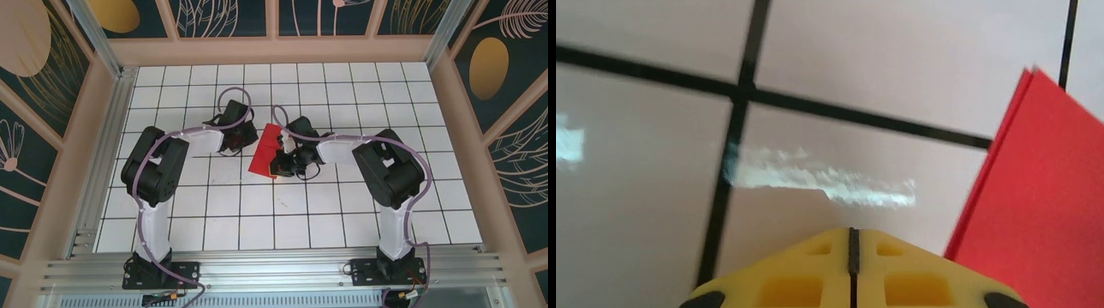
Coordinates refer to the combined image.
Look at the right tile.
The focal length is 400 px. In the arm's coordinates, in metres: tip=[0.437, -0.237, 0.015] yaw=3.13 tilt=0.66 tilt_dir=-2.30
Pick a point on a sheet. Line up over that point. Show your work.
Sheet: pixel (1079, 211)
Spot straight below the gripper: (845, 241)
Error right in the picture ≈ 0.086 m
Error up in the picture ≈ -0.002 m
Picture right, in the arm's axes = (cos(yaw), sin(yaw)) = (cos(3.13), sin(3.13)) = (-1.000, 0.012)
Picture up, in the arm's axes = (-sin(yaw), cos(yaw)) = (-0.012, -1.000)
Move = error right × picture right + error up × picture up = 0.086 × (-1.000, 0.012) + (-0.002) × (-0.012, -1.000) = (-0.086, 0.003) m
Target = tip + move = (0.437, -0.237) + (-0.086, 0.003) = (0.351, -0.234) m
Length of the move = √((-0.086)² + 0.003²) = 0.086 m
Lined up before the move (within 0.02 m)? 0.086 ≥ 0.02, so no
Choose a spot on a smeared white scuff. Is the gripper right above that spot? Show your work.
Smeared white scuff: pixel (821, 184)
Spot straight below the gripper: (845, 241)
Error right in the picture ≈ -0.006 m
Error up in the picture ≈ 0.015 m
Picture right, in the arm's axes = (cos(yaw), sin(yaw)) = (cos(3.13), sin(3.13)) = (-1.000, 0.012)
Picture up, in the arm's axes = (-sin(yaw), cos(yaw)) = (-0.012, -1.000)
Move = error right × picture right + error up × picture up = -0.006 × (-1.000, 0.012) + 0.015 × (-0.012, -1.000) = (0.006, -0.015) m
Target = tip + move = (0.437, -0.237) + (0.006, -0.015) = (0.443, -0.252) m
Length of the move = √(0.006² + (-0.015)²) = 0.016 m
Lined up (within 0.02 m)? 0.016 < 0.02, so yes
